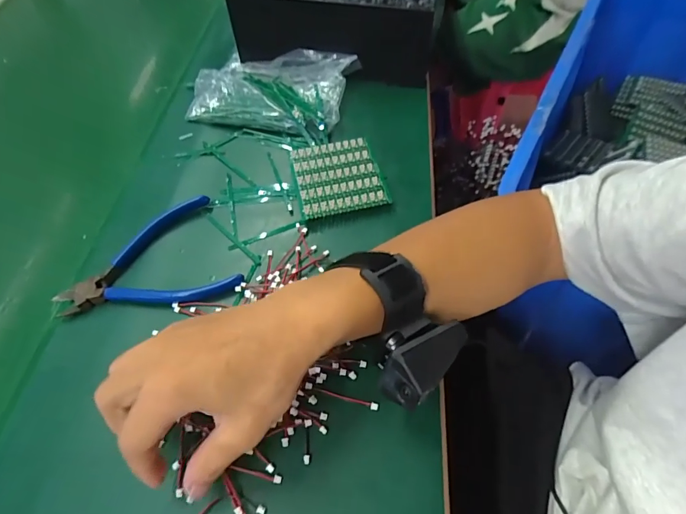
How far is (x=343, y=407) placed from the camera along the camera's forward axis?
28.3 cm

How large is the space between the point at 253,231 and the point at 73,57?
0.88 m

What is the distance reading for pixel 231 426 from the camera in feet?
0.72

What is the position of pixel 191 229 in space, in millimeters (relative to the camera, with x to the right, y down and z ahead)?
(-138, -25, 382)

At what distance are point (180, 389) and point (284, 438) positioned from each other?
0.10 m

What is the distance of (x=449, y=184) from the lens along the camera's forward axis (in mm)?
694

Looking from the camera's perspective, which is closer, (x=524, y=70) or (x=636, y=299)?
(x=636, y=299)

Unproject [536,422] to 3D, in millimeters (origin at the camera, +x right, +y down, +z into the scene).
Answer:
(212, 182, 457)

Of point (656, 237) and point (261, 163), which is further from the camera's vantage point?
point (261, 163)

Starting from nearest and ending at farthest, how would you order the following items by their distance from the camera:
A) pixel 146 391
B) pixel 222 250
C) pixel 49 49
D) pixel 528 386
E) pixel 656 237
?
pixel 146 391
pixel 656 237
pixel 222 250
pixel 528 386
pixel 49 49

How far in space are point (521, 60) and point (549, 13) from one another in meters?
0.10

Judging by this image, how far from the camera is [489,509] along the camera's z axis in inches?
16.94

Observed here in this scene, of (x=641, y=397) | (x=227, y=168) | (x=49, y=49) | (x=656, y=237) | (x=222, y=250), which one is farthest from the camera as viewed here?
(x=49, y=49)

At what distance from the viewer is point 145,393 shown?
0.20 metres

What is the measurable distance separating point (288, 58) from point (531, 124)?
0.978ft

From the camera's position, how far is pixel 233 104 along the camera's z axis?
1.512ft

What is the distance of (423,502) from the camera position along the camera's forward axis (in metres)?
0.25

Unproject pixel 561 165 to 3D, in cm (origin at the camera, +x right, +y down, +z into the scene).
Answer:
(36.0, -15.1, 68.6)

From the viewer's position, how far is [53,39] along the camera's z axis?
90.6cm

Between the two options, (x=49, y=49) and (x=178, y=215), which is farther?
(x=49, y=49)

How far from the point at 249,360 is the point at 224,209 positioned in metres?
0.21

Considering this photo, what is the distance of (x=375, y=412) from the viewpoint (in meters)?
0.28

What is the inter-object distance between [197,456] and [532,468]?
368 mm
